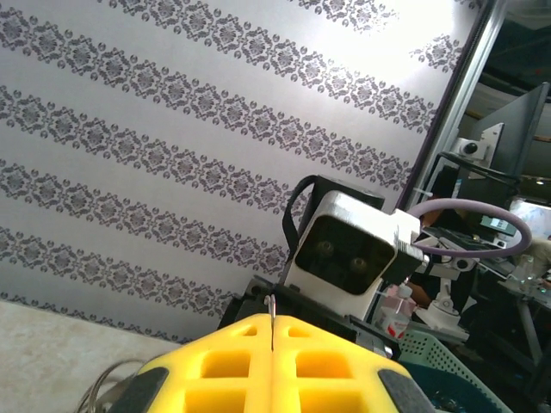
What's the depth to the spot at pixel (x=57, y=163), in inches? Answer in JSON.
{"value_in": 26}
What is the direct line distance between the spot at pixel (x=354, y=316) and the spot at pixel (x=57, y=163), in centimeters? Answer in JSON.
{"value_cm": 67}
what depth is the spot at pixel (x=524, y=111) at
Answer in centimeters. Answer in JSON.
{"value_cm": 59}
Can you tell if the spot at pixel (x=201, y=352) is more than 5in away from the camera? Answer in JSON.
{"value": false}
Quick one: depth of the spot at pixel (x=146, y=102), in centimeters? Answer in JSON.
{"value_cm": 65}
